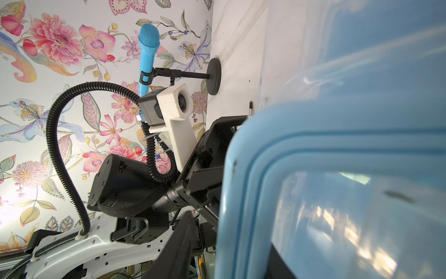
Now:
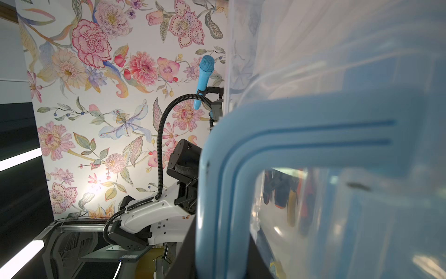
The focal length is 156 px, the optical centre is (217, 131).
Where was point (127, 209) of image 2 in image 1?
[35, 255]
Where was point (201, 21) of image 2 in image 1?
out of view
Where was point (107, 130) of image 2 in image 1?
[8, 130]
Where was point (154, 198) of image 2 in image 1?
[79, 234]
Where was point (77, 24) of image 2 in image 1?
out of view
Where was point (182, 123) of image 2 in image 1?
[126, 115]
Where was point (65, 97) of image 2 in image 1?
out of view
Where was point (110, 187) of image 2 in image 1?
[27, 206]
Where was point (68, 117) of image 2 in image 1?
out of view
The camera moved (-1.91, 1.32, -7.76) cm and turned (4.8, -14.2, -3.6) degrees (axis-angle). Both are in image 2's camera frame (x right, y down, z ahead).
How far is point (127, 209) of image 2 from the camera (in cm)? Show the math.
Same point in image 1: (35, 255)
Lens distortion: small, but non-square pixels can throw off triangulation
Estimated depth ≈ 37.6 cm
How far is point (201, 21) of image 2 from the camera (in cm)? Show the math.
Same point in image 1: out of view, so can't triangulate
Estimated depth ≈ 65.6 cm
